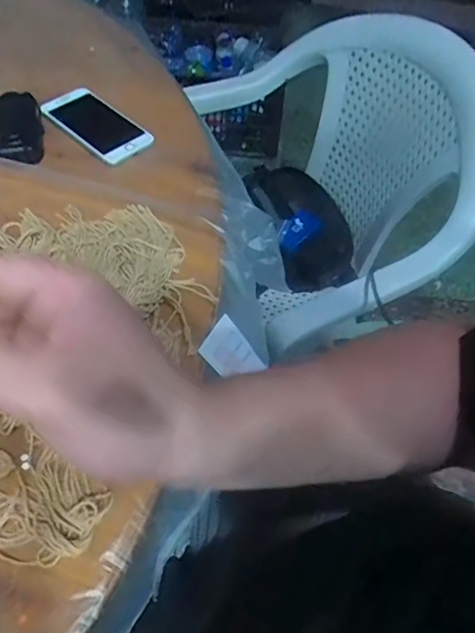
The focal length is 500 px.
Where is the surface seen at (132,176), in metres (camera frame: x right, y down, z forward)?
(-0.108, -0.145, 0.513)

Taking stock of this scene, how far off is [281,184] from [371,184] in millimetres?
185

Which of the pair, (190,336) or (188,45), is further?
(188,45)

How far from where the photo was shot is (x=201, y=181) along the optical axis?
514 mm

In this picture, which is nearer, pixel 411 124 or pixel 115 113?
pixel 115 113

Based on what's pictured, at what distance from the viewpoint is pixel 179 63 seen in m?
1.509

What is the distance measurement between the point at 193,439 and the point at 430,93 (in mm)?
682

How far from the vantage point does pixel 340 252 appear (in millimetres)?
927

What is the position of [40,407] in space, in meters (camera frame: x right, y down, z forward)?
(-0.075, 0.034, 0.188)

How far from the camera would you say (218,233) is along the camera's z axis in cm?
47.3

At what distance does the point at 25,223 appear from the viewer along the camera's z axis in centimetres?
47.3

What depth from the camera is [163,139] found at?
0.556m

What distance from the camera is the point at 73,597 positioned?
0.307 metres

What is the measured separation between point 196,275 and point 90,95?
28.6 cm

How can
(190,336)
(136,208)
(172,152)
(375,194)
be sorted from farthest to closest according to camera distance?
1. (375,194)
2. (172,152)
3. (136,208)
4. (190,336)

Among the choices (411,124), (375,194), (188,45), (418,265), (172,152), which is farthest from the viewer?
(188,45)

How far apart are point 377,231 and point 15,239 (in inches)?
25.06

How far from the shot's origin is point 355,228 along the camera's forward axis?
916 mm

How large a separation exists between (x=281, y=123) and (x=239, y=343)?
1.128 metres

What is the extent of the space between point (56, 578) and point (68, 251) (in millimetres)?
256

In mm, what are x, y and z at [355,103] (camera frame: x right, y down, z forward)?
(198, -358, 834)

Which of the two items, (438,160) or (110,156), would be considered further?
(438,160)

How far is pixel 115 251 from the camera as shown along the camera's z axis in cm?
43.1
